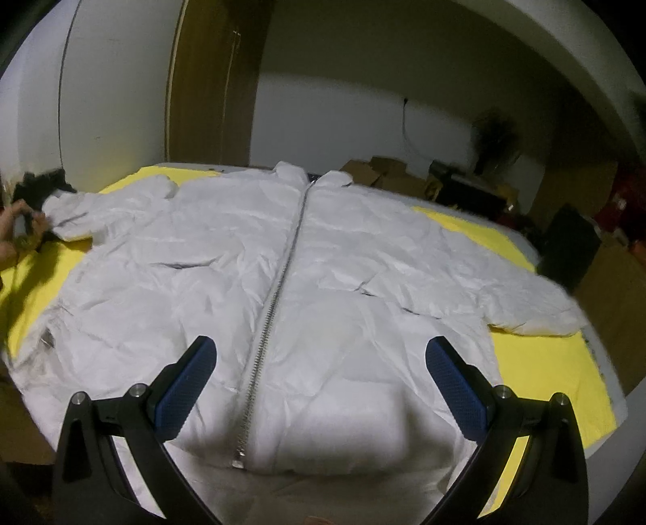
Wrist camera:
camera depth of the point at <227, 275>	1 foot.
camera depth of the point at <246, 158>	6 feet.
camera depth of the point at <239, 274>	1 foot.
